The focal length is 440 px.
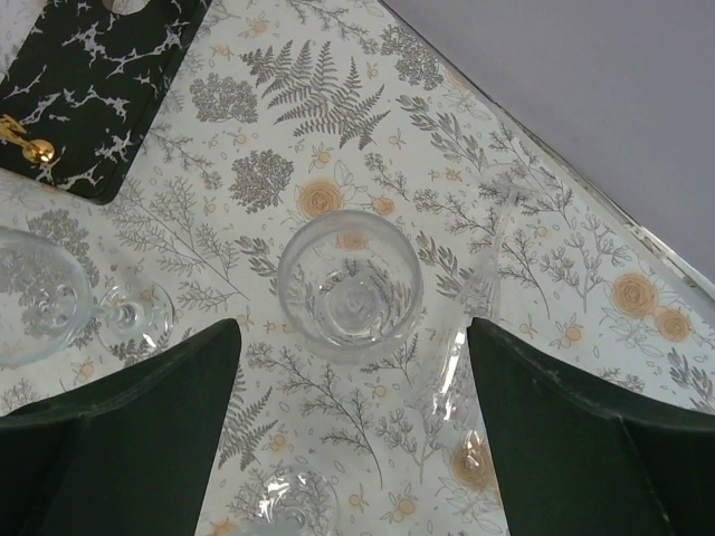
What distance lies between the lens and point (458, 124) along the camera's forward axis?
41.5cm

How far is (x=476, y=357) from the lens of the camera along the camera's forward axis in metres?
0.142

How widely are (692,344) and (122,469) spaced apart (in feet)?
1.468

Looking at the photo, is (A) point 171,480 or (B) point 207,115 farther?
(B) point 207,115

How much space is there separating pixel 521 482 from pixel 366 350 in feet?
0.912

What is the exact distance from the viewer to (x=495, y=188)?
0.403 meters

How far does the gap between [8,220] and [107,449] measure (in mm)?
443

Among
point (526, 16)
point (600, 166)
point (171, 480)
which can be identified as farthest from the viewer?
point (600, 166)

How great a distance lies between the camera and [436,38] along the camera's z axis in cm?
42.9

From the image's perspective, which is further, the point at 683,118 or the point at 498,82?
the point at 498,82

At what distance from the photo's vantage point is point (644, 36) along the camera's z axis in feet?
0.917

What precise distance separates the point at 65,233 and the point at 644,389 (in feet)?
1.744

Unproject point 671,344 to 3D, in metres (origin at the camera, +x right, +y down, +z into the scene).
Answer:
(0.272, 0.062, 0.376)

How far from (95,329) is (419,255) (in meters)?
0.294

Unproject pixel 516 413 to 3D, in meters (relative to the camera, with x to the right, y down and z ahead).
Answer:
(0.038, 0.034, 0.105)

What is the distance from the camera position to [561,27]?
0.321m

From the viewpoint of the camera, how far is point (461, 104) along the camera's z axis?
419mm

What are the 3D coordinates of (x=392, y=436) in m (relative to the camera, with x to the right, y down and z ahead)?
(0.029, 0.136, 0.365)

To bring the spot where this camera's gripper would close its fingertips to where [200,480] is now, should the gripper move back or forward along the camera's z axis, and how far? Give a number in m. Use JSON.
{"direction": "back", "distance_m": 0.036}

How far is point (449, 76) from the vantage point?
424 millimetres

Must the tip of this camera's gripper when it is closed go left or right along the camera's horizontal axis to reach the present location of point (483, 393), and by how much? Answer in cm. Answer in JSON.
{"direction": "right", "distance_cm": 3.9}

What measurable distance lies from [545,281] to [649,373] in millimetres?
116

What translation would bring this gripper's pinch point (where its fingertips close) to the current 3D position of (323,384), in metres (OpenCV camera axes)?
(-0.028, 0.076, 0.224)

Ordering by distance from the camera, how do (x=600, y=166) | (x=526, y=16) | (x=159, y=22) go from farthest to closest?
(x=159, y=22), (x=600, y=166), (x=526, y=16)

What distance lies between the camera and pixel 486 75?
0.415 m

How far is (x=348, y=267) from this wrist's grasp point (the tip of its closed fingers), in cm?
24.3
